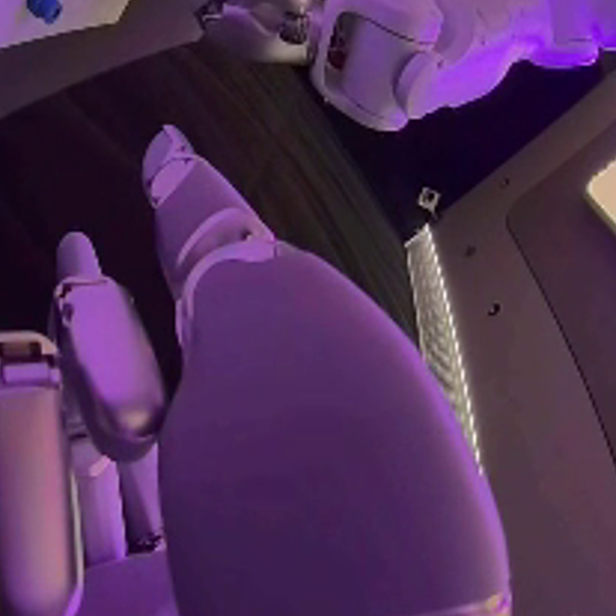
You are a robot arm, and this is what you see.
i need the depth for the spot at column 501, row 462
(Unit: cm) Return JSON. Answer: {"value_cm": 152}
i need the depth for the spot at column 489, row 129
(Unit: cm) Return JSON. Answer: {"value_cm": 271}
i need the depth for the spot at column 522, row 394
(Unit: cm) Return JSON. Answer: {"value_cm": 165}
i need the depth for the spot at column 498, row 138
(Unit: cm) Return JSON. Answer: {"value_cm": 272}
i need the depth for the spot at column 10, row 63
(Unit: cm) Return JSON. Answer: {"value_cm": 24}
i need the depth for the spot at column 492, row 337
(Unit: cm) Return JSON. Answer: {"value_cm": 194}
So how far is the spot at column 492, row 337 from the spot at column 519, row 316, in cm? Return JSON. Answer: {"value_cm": 16}
